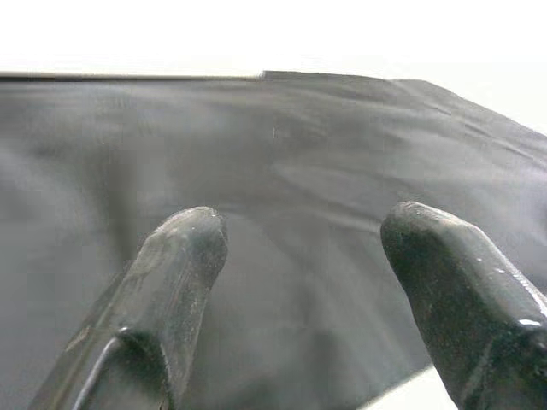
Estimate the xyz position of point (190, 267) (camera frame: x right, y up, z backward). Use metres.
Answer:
(-0.017, -0.013, -0.070)

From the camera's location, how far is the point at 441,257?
7.1 centimetres

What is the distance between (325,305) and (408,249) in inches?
4.26

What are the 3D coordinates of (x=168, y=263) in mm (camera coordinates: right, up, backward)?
(-20, -12, -66)

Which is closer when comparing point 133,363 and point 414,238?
point 133,363

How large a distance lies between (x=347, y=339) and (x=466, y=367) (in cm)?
11.9

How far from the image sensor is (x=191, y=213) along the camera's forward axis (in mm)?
88

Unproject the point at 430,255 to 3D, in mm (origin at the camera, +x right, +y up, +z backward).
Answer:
(34, -12, -75)

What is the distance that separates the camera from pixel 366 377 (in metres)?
0.167

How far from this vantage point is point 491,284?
0.061 meters

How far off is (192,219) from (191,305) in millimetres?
22

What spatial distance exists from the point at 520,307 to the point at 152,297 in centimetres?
6.2

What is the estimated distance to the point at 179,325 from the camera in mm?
64

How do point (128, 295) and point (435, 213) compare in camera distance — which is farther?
point (435, 213)

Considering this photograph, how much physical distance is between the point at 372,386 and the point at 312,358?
3.1 cm

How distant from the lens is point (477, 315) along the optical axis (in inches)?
2.39

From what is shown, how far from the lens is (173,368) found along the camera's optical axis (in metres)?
0.063

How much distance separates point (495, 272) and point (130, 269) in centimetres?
6.8

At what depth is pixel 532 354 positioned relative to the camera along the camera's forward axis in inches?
2.09

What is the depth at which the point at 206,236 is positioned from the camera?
8.2 centimetres
